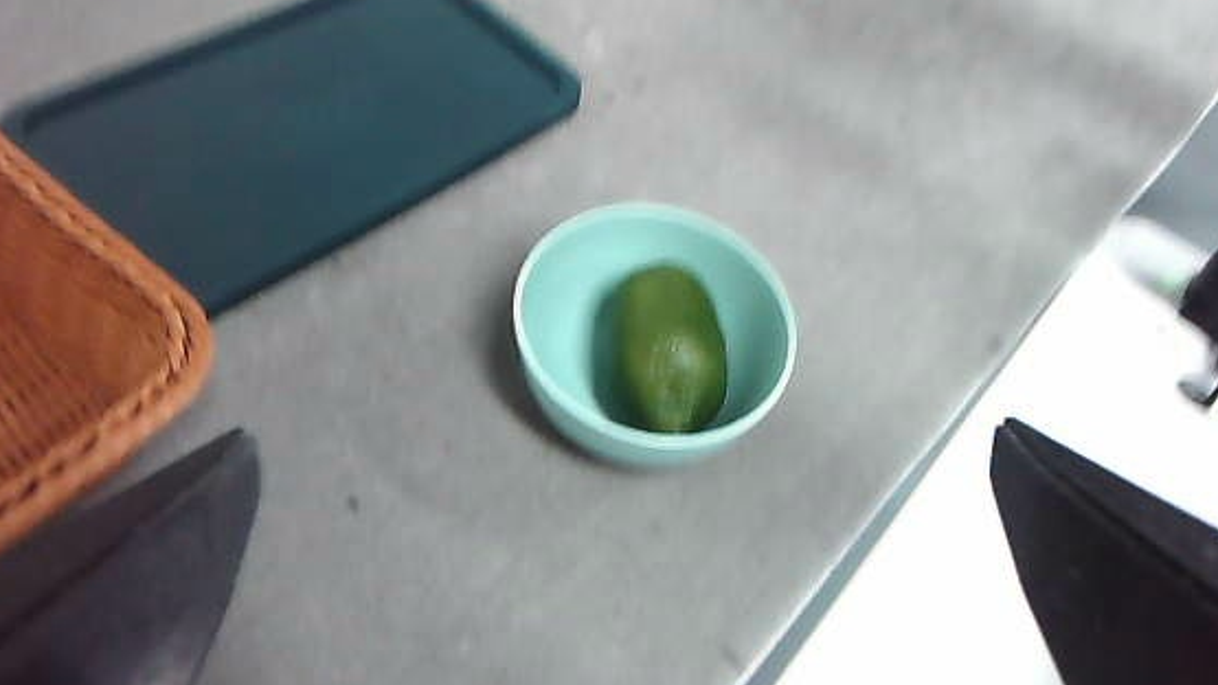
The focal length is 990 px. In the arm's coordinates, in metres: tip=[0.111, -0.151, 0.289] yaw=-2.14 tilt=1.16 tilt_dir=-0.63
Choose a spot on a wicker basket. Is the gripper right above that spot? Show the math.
Wicker basket: pixel (58, 343)
Going straight down, the gripper lands: below the picture
Error right in the picture ≈ -0.203 m
Error up in the picture ≈ 0.191 m
Picture right, in the arm's axes = (cos(yaw), sin(yaw)) = (cos(-2.14), sin(-2.14)) = (-0.539, -0.842)
Picture up, in the arm's axes = (-sin(yaw), cos(yaw)) = (0.842, -0.539)
Move = error right × picture right + error up × picture up = -0.203 × (-0.539, -0.842) + 0.191 × (0.842, -0.539) = (0.270, 0.068) m
Target = tip + move = (0.111, -0.151) + (0.270, 0.068) = (0.381, -0.083) m
Distance to move = √(0.270² + 0.068²) = 0.278 m
Lined up (within 0.02 m)? 0.278 ≥ 0.02, so no
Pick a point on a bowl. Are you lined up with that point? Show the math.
Bowl: pixel (584, 255)
Going straight down, the gripper lands: below the picture
Error right in the picture ≈ 0.011 m
Error up in the picture ≈ 0.247 m
Picture right, in the arm's axes = (cos(yaw), sin(yaw)) = (cos(-2.14), sin(-2.14)) = (-0.539, -0.842)
Picture up, in the arm's axes = (-sin(yaw), cos(yaw)) = (0.842, -0.539)
Move = error right × picture right + error up × picture up = 0.011 × (-0.539, -0.842) + 0.247 × (0.842, -0.539) = (0.202, -0.142) m
Target = tip + move = (0.111, -0.151) + (0.202, -0.142) = (0.313, -0.293) m
Distance to move = √(0.202² + (-0.142)²) = 0.247 m
Lined up (within 0.02 m)? 0.247 ≥ 0.02, so no
